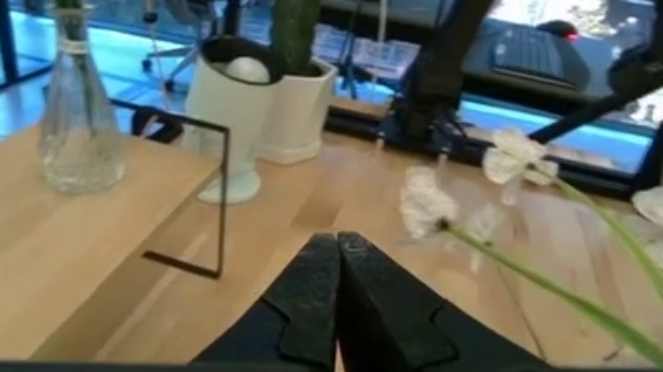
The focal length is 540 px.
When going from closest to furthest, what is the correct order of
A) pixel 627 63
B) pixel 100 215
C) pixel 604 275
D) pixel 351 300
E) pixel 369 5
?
pixel 351 300 < pixel 100 215 < pixel 627 63 < pixel 604 275 < pixel 369 5

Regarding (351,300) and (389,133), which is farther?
(389,133)

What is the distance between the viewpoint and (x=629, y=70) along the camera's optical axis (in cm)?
46.0

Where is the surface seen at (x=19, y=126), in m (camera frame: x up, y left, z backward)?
(0.306, 1.622, -2.627)

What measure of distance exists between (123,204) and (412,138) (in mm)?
610

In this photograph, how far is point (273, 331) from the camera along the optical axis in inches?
2.57

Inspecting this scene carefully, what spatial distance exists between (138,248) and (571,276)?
21.42 inches

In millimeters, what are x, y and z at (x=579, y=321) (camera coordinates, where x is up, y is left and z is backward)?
(-150, -273, -623)

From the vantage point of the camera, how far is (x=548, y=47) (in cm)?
138.3

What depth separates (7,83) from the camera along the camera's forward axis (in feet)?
9.939

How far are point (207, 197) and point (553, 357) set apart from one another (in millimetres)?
444

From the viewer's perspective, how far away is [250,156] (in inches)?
27.94

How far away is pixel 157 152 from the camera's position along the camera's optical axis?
498mm

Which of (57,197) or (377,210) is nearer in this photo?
(57,197)

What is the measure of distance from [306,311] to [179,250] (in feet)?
1.886

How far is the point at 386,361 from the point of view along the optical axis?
79mm

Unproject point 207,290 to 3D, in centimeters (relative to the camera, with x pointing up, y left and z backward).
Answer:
(-11.1, 13.3, -56.7)

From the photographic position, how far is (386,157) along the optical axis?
0.907 m

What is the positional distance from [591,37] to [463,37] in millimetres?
1012

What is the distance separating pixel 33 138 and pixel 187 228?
22.0 centimetres

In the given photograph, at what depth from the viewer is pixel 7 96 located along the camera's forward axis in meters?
2.883

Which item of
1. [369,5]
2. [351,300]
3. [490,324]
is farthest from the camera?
[369,5]

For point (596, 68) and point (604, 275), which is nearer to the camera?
point (604, 275)
